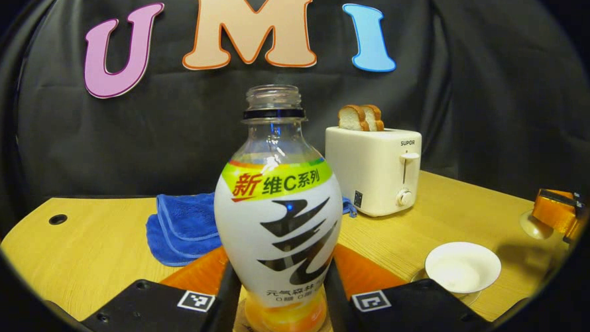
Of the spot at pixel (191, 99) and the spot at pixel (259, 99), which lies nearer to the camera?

the spot at pixel (259, 99)

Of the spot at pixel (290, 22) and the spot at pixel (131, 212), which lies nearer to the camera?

the spot at pixel (131, 212)

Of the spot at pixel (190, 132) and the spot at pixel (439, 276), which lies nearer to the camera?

the spot at pixel (439, 276)

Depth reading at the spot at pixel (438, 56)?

approximately 69.9 centimeters

